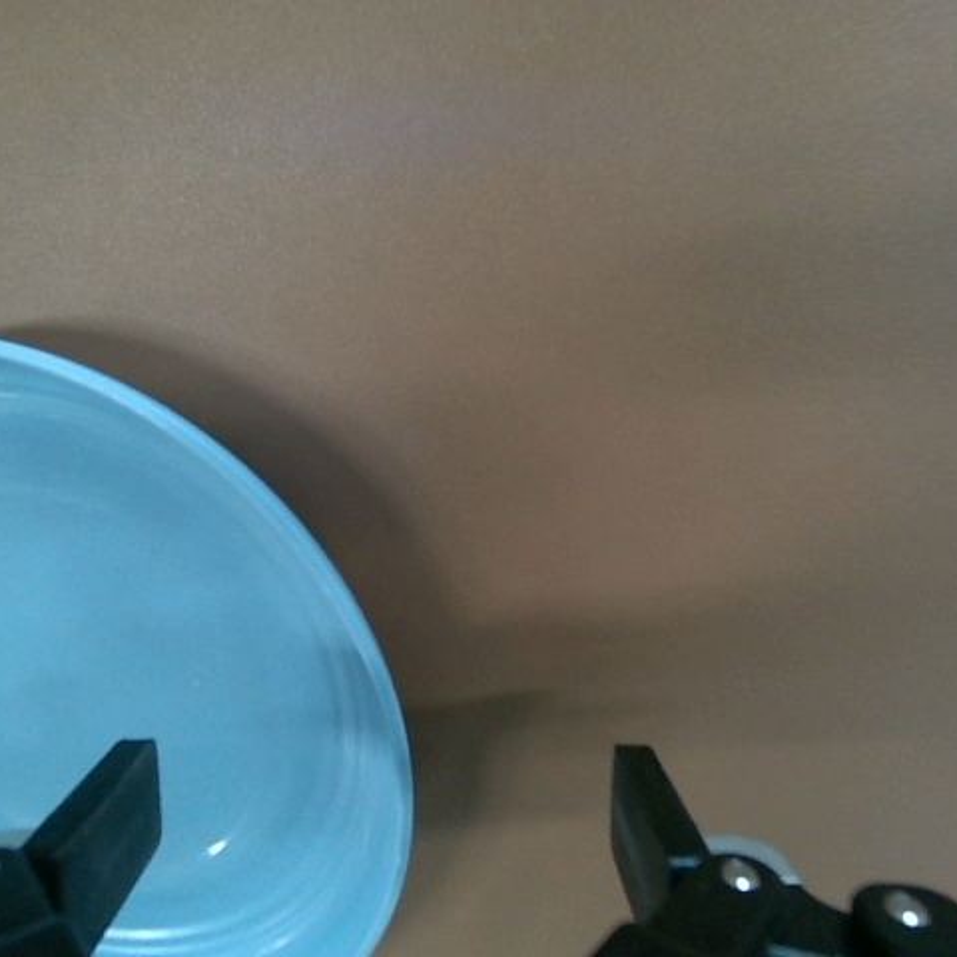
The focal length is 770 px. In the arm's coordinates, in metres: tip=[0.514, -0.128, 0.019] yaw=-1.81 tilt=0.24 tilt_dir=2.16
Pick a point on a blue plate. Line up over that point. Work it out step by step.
Blue plate: pixel (46, 577)
Going straight down, the gripper lands at: (398, 746)
Gap right in the picture ≈ -0.089 m
Gap up in the picture ≈ 0.030 m
Picture right, in the arm's axes = (cos(yaw), sin(yaw)) = (cos(-1.81), sin(-1.81)) = (-0.237, -0.972)
Picture up, in the arm's axes = (-sin(yaw), cos(yaw)) = (0.972, -0.237)
Move = gap right × picture right + gap up × picture up = -0.089 × (-0.237, -0.972) + 0.030 × (0.972, -0.237) = (0.050, 0.079) m
Goal = tip + move = (0.514, -0.128) + (0.050, 0.079) = (0.564, -0.049) m
Distance to move = √(0.050² + 0.079²) = 0.093 m
Lined up before moving (within 0.02 m)? 0.093 ≥ 0.02, so no
